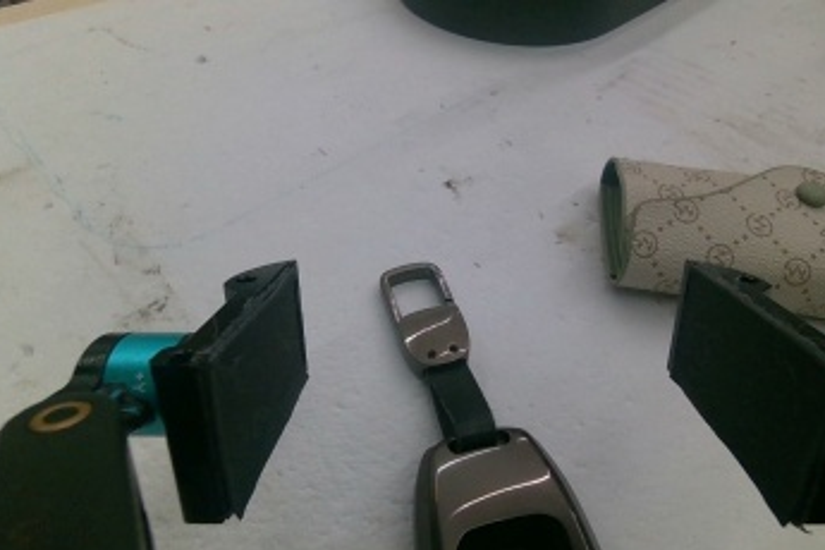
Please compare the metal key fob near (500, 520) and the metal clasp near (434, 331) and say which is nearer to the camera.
The nearer one is the metal key fob.

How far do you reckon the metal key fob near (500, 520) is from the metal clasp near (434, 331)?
approx 63 mm

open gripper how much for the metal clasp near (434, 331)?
I'd estimate 20 mm.

